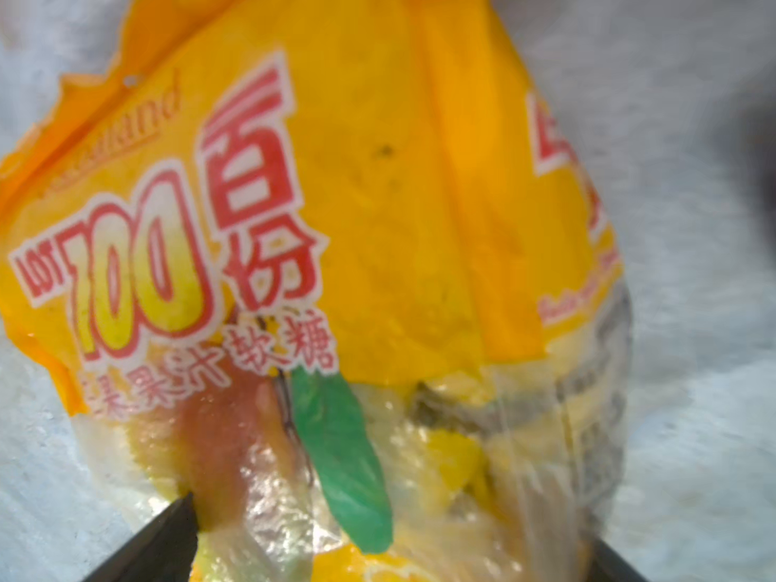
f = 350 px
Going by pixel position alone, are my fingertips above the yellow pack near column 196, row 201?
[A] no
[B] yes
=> A
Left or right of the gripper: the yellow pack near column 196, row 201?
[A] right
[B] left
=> B
